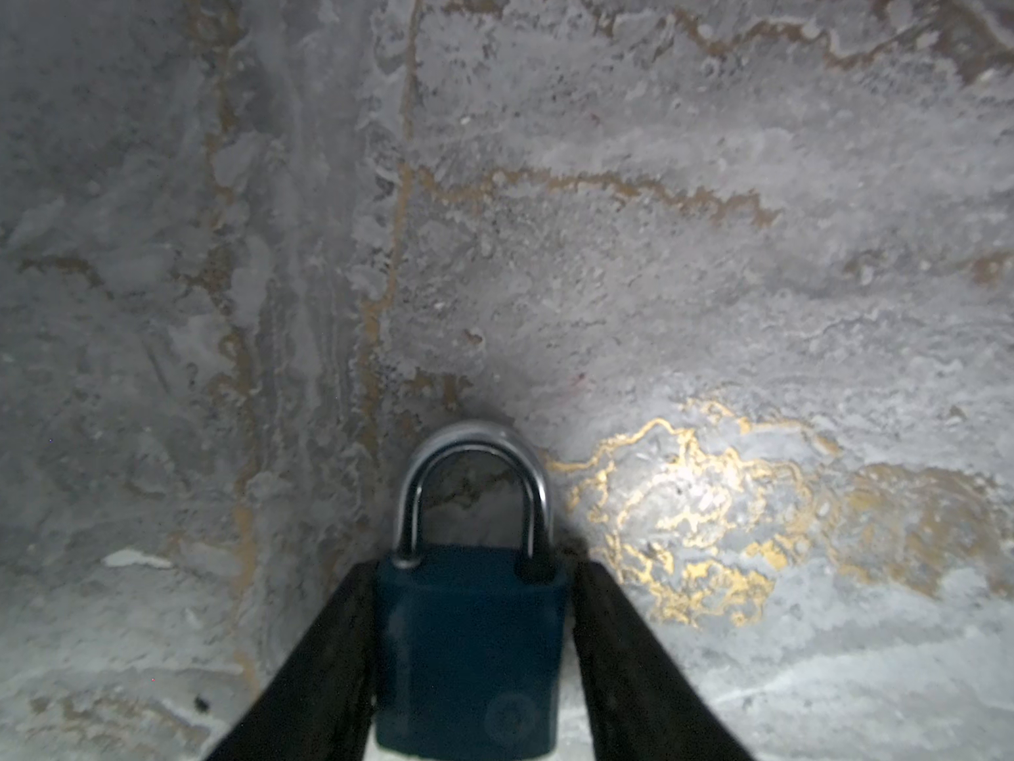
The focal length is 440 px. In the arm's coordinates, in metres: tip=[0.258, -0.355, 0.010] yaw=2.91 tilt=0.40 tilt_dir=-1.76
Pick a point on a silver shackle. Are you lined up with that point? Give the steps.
Silver shackle: at (467, 436)
Where the gripper would land: (476, 599)
Error right in the picture ≈ -0.002 m
Error up in the picture ≈ 0.034 m
Picture right, in the arm's axes = (cos(yaw), sin(yaw)) = (cos(2.91), sin(2.91)) = (-0.973, 0.230)
Picture up, in the arm's axes = (-sin(yaw), cos(yaw)) = (-0.230, -0.973)
Move = error right × picture right + error up × picture up = -0.002 × (-0.973, 0.230) + 0.034 × (-0.230, -0.973) = (-0.006, -0.034) m
Target = tip + move = (0.258, -0.355) + (-0.006, -0.034) = (0.252, -0.389) m
Length of the move = √((-0.006)² + (-0.034)²) = 0.035 m
Lined up (within 0.02 m)? 0.035 ≥ 0.02, so no
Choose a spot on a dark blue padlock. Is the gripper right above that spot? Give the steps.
Dark blue padlock: at (471, 606)
Where the gripper would land: (476, 599)
Error right in the picture ≈ 0.000 m
Error up in the picture ≈ 0.006 m
Picture right, in the arm's axes = (cos(yaw), sin(yaw)) = (cos(2.91), sin(2.91)) = (-0.973, 0.230)
Picture up, in the arm's axes = (-sin(yaw), cos(yaw)) = (-0.230, -0.973)
Move = error right × picture right + error up × picture up = 0.000 × (-0.973, 0.230) + 0.006 × (-0.230, -0.973) = (-0.001, -0.006) m
Target = tip + move = (0.258, -0.355) + (-0.001, -0.006) = (0.257, -0.361) m
Length of the move = √((-0.001)² + (-0.006)²) = 0.006 m
Lined up (within 0.02 m)? 0.006 < 0.02, so yes
